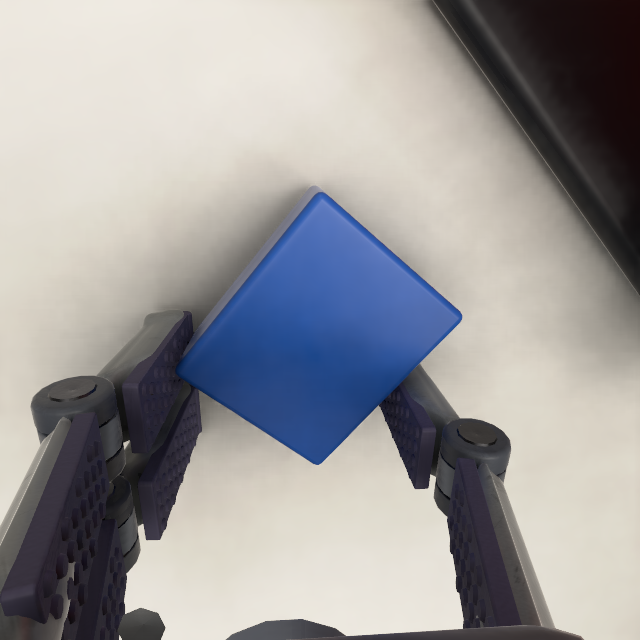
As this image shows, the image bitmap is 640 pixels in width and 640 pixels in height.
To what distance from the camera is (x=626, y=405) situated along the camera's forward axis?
0.161 meters

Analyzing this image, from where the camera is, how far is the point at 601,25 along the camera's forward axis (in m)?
0.108

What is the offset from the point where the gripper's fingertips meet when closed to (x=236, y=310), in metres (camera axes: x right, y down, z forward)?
(-0.011, -0.026, -0.024)

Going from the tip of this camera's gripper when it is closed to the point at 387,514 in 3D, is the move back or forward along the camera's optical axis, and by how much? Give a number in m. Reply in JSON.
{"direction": "forward", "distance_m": 0.041}

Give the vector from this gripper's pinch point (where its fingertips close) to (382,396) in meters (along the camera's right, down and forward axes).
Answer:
(0.027, -0.002, -0.013)

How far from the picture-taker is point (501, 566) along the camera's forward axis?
0.067 m

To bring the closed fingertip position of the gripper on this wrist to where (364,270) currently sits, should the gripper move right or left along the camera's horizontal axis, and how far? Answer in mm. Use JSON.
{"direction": "right", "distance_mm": 21}

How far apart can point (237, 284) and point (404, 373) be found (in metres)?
0.051

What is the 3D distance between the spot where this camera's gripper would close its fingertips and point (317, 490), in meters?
0.055

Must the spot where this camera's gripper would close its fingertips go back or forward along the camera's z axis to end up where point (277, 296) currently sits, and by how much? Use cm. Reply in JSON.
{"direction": "back", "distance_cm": 2.5}

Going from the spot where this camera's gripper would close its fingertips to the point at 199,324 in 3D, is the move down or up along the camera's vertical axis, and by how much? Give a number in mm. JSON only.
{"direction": "up", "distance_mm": 22}

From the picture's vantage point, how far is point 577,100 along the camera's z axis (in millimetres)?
113

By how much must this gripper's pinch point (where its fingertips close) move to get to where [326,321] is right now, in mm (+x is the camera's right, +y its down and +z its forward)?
(12, -23, -22)

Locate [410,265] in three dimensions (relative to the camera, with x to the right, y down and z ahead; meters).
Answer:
(0.029, -0.017, 0.136)

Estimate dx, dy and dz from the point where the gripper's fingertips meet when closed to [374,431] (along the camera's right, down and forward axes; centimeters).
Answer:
(3.0, 1.7, 2.7)

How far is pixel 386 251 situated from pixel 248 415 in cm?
5.7

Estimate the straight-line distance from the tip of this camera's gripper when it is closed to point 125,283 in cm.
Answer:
6.0

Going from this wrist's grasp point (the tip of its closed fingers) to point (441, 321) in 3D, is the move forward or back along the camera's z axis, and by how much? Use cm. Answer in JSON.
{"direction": "back", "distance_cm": 1.9}

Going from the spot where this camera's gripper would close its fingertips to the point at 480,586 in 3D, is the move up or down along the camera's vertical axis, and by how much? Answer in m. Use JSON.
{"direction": "down", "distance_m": 0.018}

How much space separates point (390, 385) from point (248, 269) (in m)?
0.050
